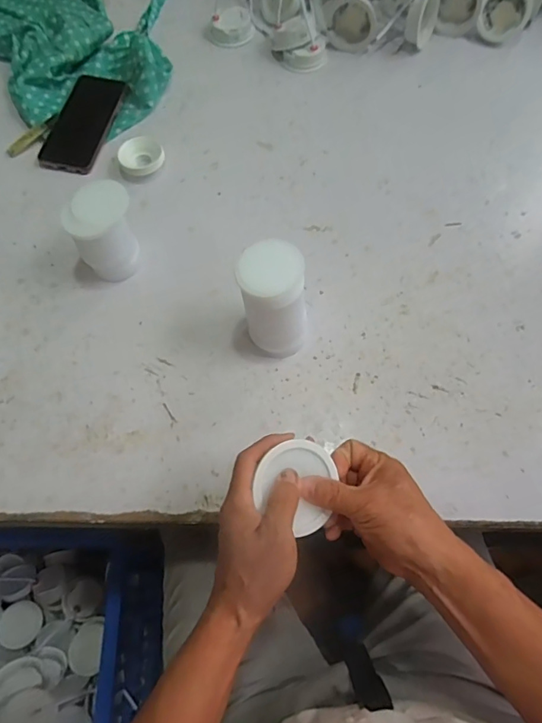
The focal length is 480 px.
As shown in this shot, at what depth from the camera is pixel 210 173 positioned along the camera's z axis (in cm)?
62.7

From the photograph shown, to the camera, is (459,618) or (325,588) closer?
(459,618)

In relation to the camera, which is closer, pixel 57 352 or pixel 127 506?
pixel 127 506

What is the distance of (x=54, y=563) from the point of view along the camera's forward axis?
895 mm

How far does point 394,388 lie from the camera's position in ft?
1.628

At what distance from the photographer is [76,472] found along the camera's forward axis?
477 mm

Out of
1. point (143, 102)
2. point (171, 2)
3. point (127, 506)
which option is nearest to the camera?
point (127, 506)

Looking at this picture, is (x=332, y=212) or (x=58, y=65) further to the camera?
(x=58, y=65)

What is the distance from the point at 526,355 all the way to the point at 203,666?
0.423 meters

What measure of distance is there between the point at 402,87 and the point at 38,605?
3.362 ft

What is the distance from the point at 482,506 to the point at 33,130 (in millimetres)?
717

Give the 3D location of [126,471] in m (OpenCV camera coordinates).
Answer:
(-0.143, 0.109, 0.474)

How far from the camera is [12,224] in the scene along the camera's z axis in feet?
1.986

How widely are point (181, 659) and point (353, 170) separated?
22.31 inches

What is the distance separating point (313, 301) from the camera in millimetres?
543

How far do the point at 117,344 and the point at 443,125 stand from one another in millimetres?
513

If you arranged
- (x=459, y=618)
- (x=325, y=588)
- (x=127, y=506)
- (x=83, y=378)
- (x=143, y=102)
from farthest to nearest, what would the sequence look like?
(x=143, y=102), (x=325, y=588), (x=83, y=378), (x=127, y=506), (x=459, y=618)

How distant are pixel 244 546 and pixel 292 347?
9.18 inches

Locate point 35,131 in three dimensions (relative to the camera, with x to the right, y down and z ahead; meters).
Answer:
(-0.318, -0.311, 0.646)

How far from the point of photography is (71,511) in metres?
0.461

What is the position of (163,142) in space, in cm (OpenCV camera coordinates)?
(-14.6, -29.7, 64.8)

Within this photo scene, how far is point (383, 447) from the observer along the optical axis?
471 mm

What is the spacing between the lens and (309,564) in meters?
0.583
